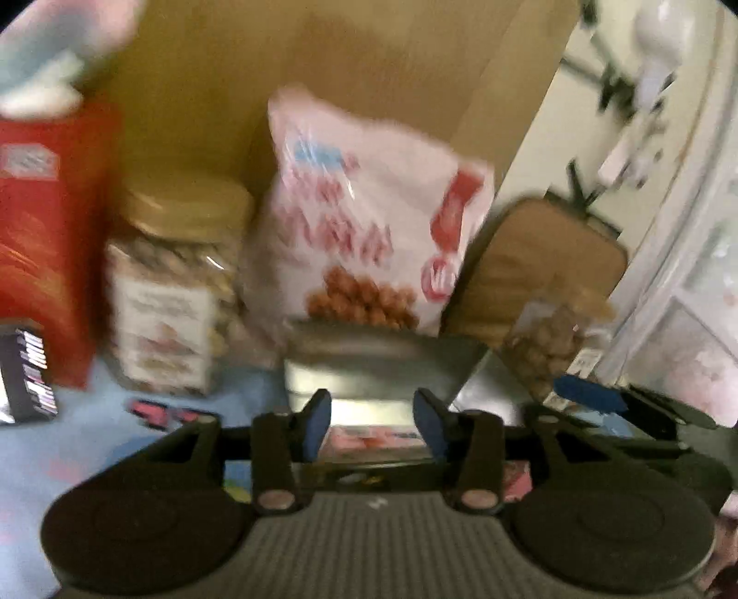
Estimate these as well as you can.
pixel column 158, row 221 depth (from camera): 6.5 inches
depth at pixel column 454, row 281: 13.0 inches
distance from camera to pixel column 429, row 220: 12.1 inches
closest to lens, pixel column 552, row 129 or pixel column 354, row 203: pixel column 354, row 203
pixel column 634, row 471 z distance from camera: 2.2 inches
pixel column 473, row 148 depth from viewpoint: 12.7 inches
